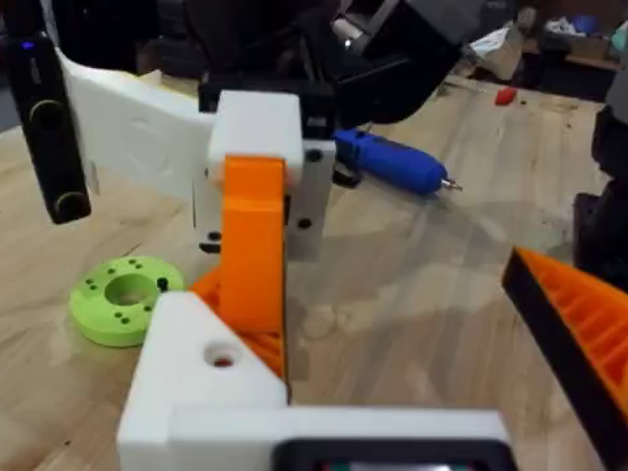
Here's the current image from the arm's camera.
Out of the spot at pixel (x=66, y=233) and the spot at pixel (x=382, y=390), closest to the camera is the spot at pixel (x=382, y=390).
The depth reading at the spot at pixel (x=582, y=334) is 134 mm.
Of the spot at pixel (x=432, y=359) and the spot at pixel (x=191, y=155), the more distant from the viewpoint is the spot at pixel (x=432, y=359).
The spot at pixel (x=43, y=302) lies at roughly 376 mm from the camera.
